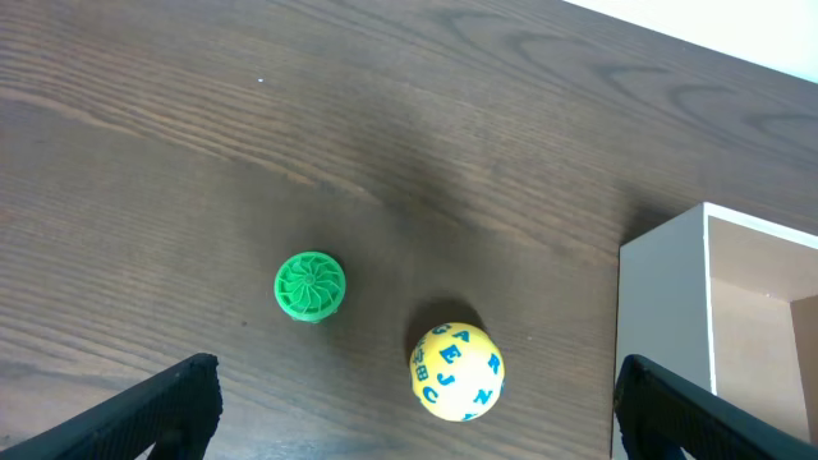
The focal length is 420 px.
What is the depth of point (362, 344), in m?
0.32
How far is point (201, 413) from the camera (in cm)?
9.2
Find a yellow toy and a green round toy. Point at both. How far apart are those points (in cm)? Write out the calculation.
Yellow toy: pixel (458, 371), depth ≈ 26.4 cm
Green round toy: pixel (311, 280), depth ≈ 30.8 cm
Gap in the image plane ≈ 11.7 cm
Depth gap = 30.8 - 26.4 = 4.4 cm
Total distance = sqrt(gap in the image plane^2 + depth gap^2) = sqrt(11.7^2 + 4.4^2) = 12.5 cm
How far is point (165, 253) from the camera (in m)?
0.32
